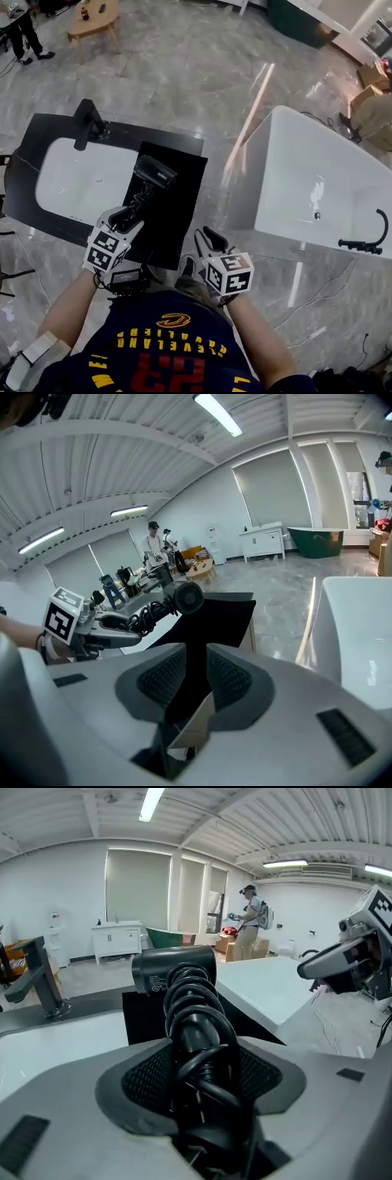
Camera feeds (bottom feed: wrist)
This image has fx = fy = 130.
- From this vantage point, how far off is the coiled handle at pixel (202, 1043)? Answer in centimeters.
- 8.7 centimeters
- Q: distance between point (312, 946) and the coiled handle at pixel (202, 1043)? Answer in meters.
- 4.807 meters
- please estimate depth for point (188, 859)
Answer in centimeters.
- 262.7 centimeters
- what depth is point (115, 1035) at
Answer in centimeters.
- 24.0 centimeters
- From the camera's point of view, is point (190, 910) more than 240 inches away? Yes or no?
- no
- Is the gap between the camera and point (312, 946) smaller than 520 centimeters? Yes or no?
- yes
